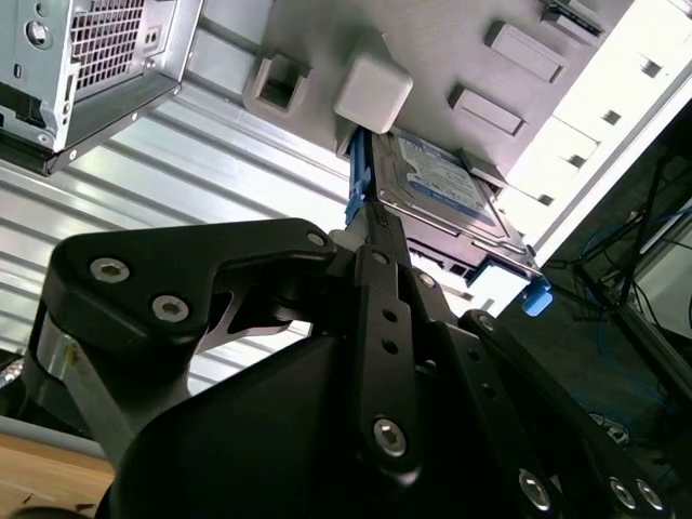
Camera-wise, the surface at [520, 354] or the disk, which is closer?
surface at [520, 354]
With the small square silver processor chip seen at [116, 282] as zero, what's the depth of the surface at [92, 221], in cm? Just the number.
small square silver processor chip not found
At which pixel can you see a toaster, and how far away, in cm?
not in this picture
